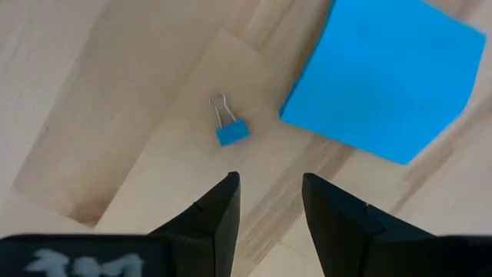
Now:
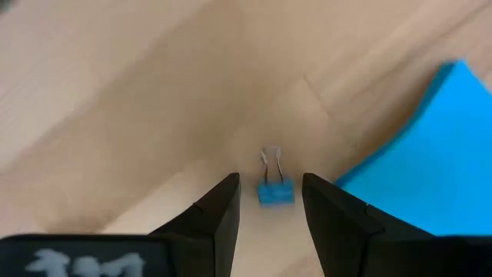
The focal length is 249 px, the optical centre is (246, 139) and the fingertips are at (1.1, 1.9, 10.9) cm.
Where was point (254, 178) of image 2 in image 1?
[211, 125]
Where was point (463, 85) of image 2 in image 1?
out of view
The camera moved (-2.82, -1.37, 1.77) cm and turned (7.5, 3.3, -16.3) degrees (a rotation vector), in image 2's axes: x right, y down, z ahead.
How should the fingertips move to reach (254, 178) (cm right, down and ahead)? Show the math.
Same point in image 1: (211, 125)
Lens distortion: small
With the camera's turn undone = (211, 125) rotated by (-7.5, -3.3, 16.3) degrees = (197, 146)
Disparity in x = 197 - 254 = -57 px
Pixels from centre = 197 - 246 = -49 px
Depth = (focal length * move right - pixels from centre * move ahead) / disparity = (249 * (-2.82) - (-49) * 1.77) / (-57) = (-702.18 - (-86.73)) / (-57) = -615.45 / (-57) = 10.8 cm
Right of the camera = (x - centre x) * depth / focal length = (254 - 246) * 10.8 / 249 = 0.3 cm
Down from the camera = (y - centre y) * depth / focal length = (178 - 139) * 10.8 / 249 = 1.7 cm
Offset = (right, down, depth) - fingertips = (0.3, 1.7, 10.8) - (1.1, 1.9, 10.9) = (-0.8, -0.2, -0.1) cm
Is that point where the fingertips would close? yes
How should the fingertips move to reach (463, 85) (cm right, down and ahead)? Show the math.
Same point in image 1: out of view, so can't triangulate
Depth by eye ~ 9.6 cm
Right of the camera = (x - centre x) * depth / focal length = (463 - 246) * 9.6 / 249 = 8.4 cm
Down from the camera = (y - centre y) * depth / focal length = (85 - 139) * 9.6 / 249 = -2.1 cm
Offset = (right, down, depth) - fingertips = (8.4, -2.1, 9.6) - (1.1, 1.9, 10.9) = (7.3, -4.0, -1.3) cm
Is that point where the fingertips would close? no
